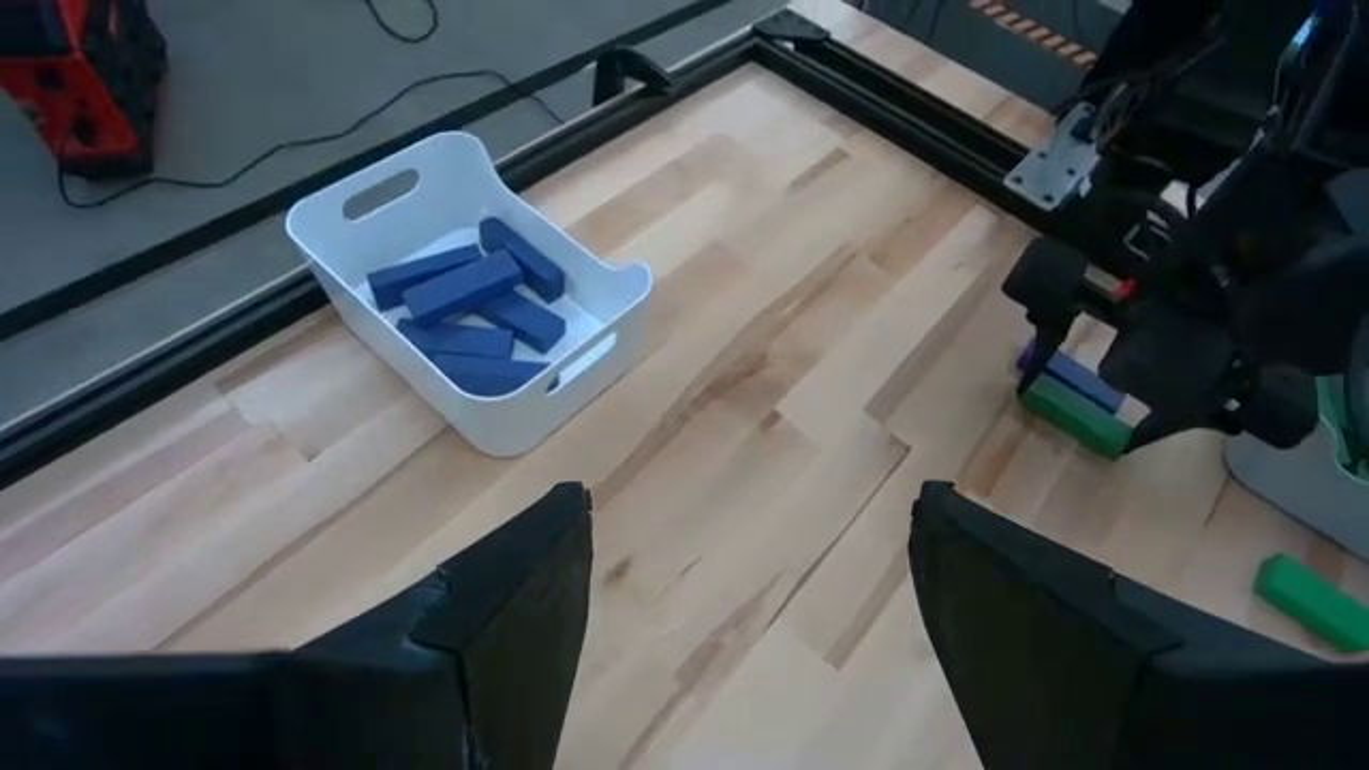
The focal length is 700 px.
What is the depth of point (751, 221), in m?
0.57
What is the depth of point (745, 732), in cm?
35.7
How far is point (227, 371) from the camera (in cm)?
43.5
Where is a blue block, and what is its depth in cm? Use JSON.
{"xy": [544, 276], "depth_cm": 47.5}
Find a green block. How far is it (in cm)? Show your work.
Location: (1053, 403)
Edge pixels: (1030, 387), (1125, 448)
Apparent span = √((1125 - 1030)² + (448 - 387)²) = 113 px
Physical span ≈ 7.5 cm
Depth = focal length · physical span / apparent span = 700 · 7.5 / 113 = 46.5 cm
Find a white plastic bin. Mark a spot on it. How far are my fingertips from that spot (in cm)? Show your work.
Where the fingertips would meet: at (754, 513), depth ≈ 11.0 cm
White plastic bin: at (454, 193), depth ≈ 48.8 cm
Ahead = object depth - fingertip depth = 48.8 - 11.0 = 37.8 cm
Right of the fingertips ≈ -17.7 cm
Down from the fingertips ≈ -15.9 cm
Total distance = √(ahead² + right² + down²) = √(37.8² + (-17.7)² + (-15.9)²) = 44.7 cm
